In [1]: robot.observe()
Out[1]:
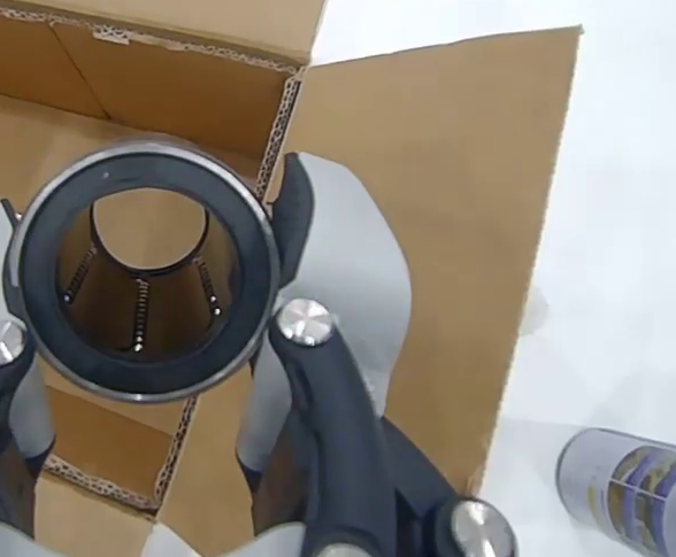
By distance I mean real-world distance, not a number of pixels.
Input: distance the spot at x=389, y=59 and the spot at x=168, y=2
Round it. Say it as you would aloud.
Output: twelve centimetres
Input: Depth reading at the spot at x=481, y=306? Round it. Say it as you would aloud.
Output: twenty centimetres
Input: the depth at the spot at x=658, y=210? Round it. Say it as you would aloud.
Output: forty-five centimetres
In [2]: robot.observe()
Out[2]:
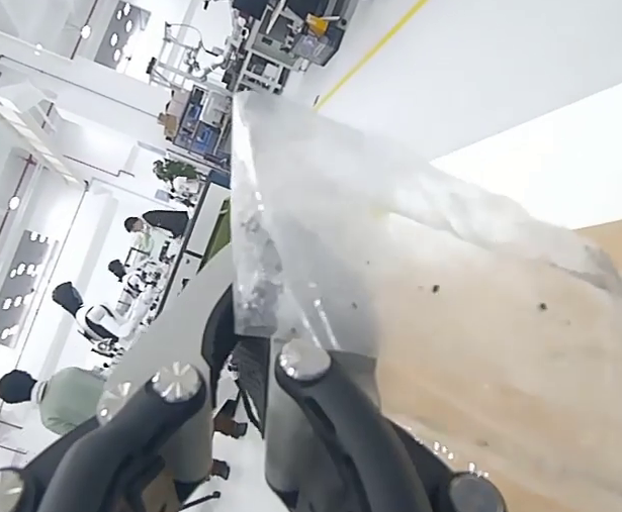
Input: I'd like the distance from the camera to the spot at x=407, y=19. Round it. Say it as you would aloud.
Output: three hundred centimetres
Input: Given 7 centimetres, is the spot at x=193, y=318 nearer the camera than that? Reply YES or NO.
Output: NO
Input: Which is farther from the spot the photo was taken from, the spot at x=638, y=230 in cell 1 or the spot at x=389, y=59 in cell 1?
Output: the spot at x=638, y=230 in cell 1
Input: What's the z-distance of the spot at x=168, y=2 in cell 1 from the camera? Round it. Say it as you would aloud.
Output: twenty-seven centimetres
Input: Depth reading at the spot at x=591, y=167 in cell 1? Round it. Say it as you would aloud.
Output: forty-five centimetres
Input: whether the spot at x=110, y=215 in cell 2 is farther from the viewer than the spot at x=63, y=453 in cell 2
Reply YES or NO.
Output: YES
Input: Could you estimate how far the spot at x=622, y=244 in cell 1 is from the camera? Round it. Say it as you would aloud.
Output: forty-five centimetres
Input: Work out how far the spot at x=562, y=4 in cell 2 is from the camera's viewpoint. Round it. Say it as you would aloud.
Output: one hundred seventy-one centimetres
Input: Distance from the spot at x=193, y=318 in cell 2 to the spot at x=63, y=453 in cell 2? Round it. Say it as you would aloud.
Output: four centimetres
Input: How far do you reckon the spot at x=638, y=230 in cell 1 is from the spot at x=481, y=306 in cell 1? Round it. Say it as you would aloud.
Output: thirty centimetres
